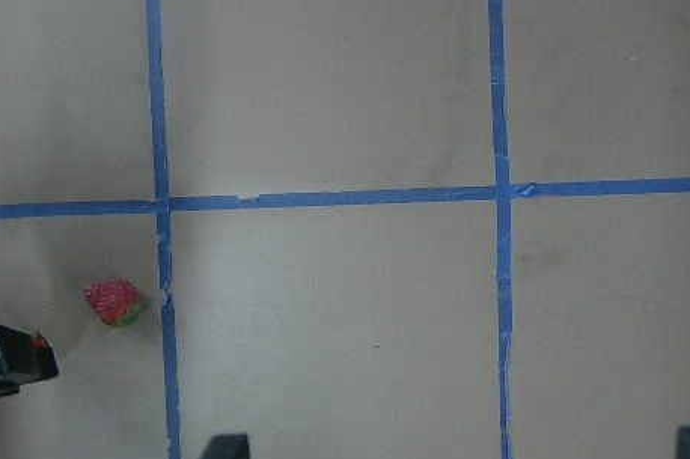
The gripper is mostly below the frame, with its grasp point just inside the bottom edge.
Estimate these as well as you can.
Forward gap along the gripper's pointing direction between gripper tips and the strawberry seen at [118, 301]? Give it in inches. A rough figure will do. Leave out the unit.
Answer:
12
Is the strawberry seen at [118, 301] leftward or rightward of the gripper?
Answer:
left
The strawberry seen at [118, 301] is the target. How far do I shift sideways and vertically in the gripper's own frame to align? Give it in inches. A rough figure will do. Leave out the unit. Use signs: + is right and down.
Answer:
-8, 2
